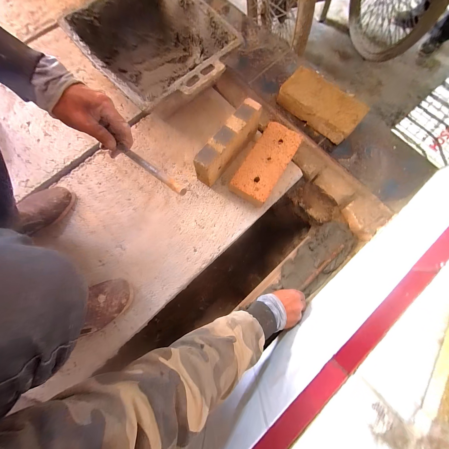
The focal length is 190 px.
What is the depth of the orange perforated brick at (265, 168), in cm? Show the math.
Edge pixels: (286, 127), (243, 198)
True size ~ 23.7 cm
Size in the image = sqrt((286 - 243)**2 + (198 - 127)**2) = 83 px
Distance from the camera = focal length * true size / size in the image = 190 * 23.7 / 83 = 54.3 cm
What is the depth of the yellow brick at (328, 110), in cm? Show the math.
Edge pixels: (286, 80), (355, 128)
True size ~ 25.0 cm
Size in the image = sqrt((355 - 286)**2 + (128 - 80)**2) = 84 px
Distance from the camera = focal length * true size / size in the image = 190 * 25.0 / 84 = 56.5 cm
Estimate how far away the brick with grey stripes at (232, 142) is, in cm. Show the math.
Edge pixels: (259, 103), (197, 178)
True size ~ 26.8 cm
Size in the image = sqrt((259 - 197)**2 + (178 - 103)**2) = 97 px
Distance from the camera = focal length * true size / size in the image = 190 * 26.8 / 97 = 52.5 cm
